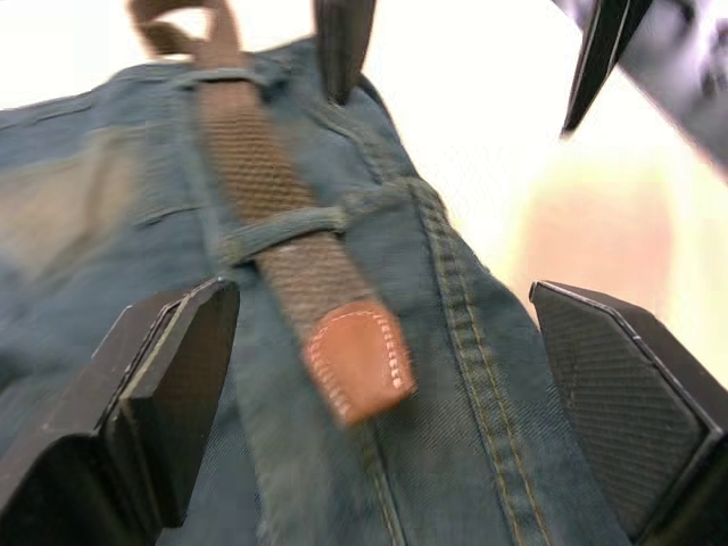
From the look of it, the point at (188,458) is 0.069 m from the camera.
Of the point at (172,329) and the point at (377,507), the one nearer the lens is the point at (172,329).
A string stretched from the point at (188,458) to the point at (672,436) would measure 0.070 m.
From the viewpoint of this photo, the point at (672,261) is 0.231 m away.
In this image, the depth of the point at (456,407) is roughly 0.154 m.
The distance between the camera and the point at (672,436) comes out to 0.060 m.
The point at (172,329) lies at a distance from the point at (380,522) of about 0.101 m.
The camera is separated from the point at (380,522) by 0.135 m.
